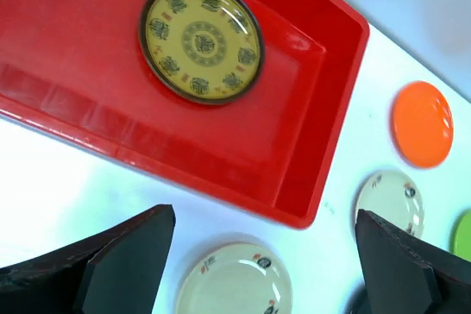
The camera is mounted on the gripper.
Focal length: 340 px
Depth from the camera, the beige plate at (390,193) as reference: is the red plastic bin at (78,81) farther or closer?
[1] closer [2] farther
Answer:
1
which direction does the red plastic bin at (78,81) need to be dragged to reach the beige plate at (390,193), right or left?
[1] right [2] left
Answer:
1
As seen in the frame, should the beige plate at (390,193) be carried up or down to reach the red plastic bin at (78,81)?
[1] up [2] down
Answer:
1
